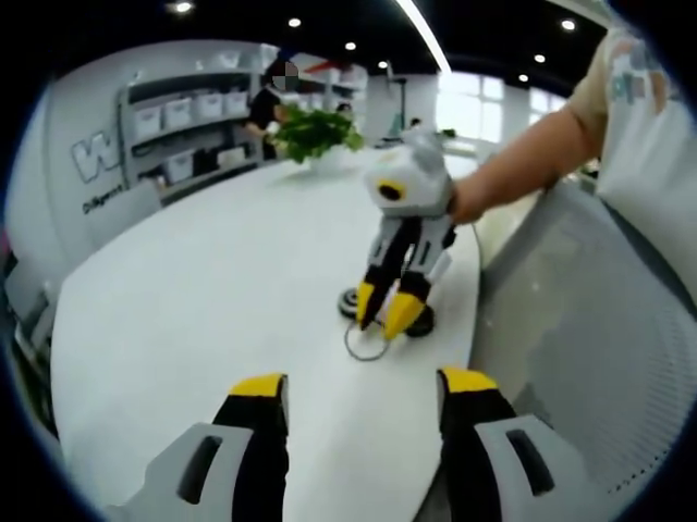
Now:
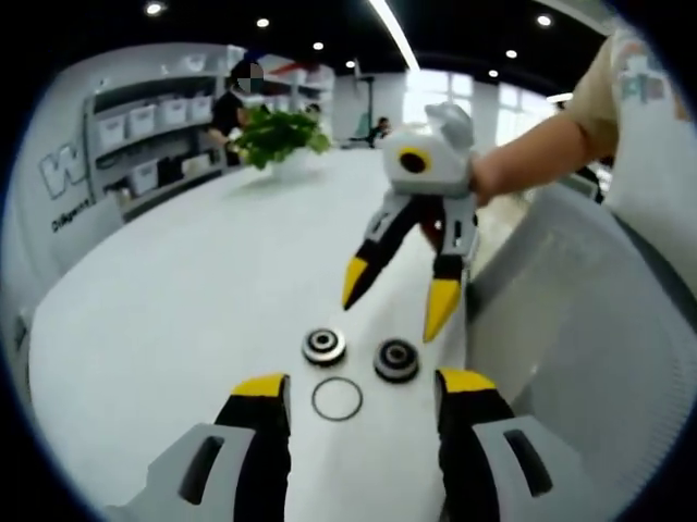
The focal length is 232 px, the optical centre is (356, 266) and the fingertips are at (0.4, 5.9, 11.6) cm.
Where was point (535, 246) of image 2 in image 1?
[538, 238]
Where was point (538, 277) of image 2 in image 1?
[540, 269]
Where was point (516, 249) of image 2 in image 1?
[523, 239]
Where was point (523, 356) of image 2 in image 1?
[526, 343]
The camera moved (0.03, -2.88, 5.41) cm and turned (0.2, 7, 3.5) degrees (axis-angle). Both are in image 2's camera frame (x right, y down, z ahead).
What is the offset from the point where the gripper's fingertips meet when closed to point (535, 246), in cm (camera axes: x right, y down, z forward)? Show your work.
Match in image 1: (538, 238)
Lens distortion: too large to triangulate
Estimated depth ≈ 21.2 cm
Right of the camera ≈ 21.1 cm
Down from the camera ≈ -2.4 cm
Offset = (right, down, depth) − fingertips = (21.1, -2.4, 21.2) − (0.4, 5.9, 11.6) = (20.7, -8.3, 9.6) cm
If I closed now, would that point be between the fingertips? no
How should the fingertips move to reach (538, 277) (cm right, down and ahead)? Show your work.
Match in image 1: (540, 269)
Lens distortion: too large to triangulate
Estimated depth ≈ 19.8 cm
Right of the camera ≈ 20.2 cm
Down from the camera ≈ 1.3 cm
Offset = (right, down, depth) − fingertips = (20.2, 1.3, 19.8) − (0.4, 5.9, 11.6) = (19.8, -4.6, 8.2) cm
If I closed now, would that point be between the fingertips? no
